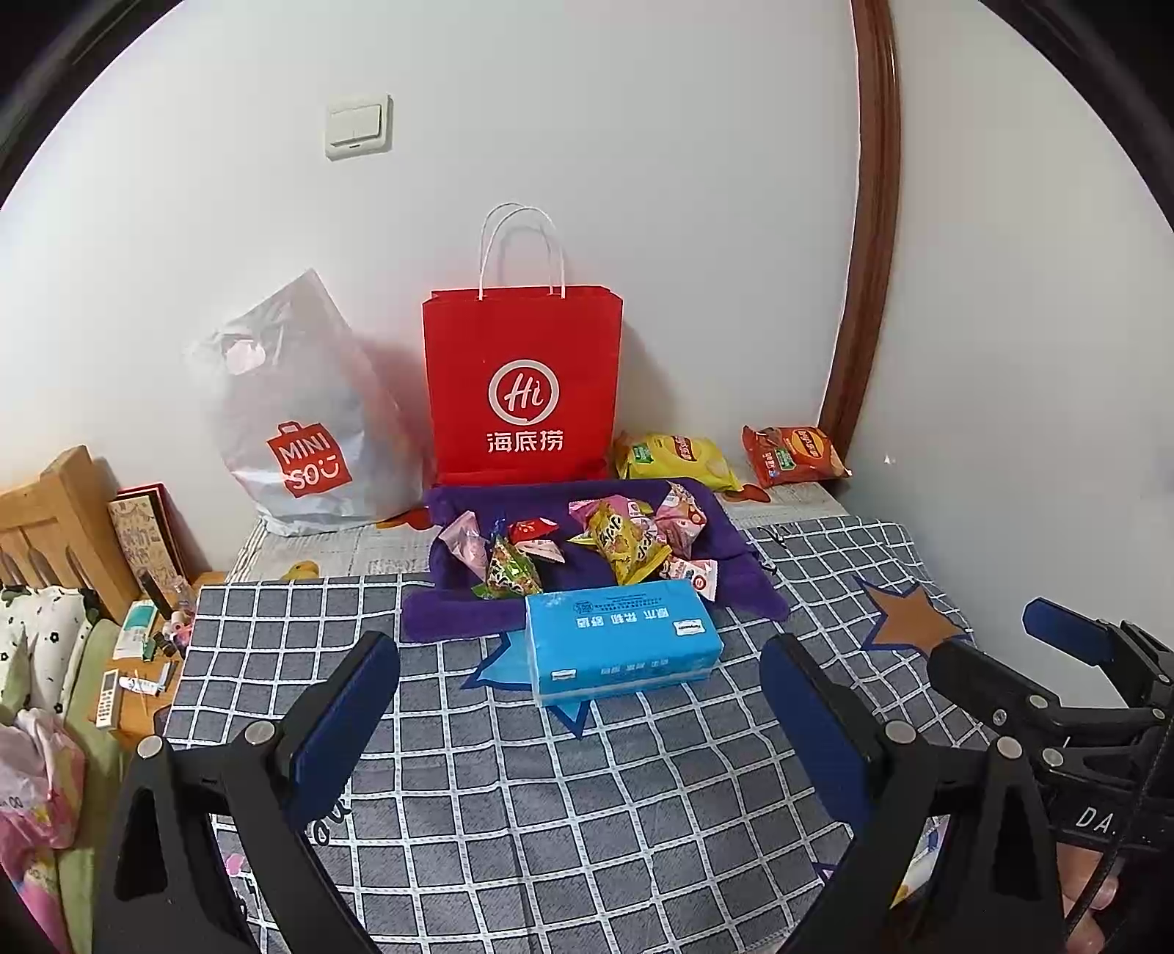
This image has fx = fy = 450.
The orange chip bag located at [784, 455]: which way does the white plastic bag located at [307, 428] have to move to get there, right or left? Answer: right
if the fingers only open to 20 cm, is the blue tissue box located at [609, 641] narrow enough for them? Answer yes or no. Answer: Yes
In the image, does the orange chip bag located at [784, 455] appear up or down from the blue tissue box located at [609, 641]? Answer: up
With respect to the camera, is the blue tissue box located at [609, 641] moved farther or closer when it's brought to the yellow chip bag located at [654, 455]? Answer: farther
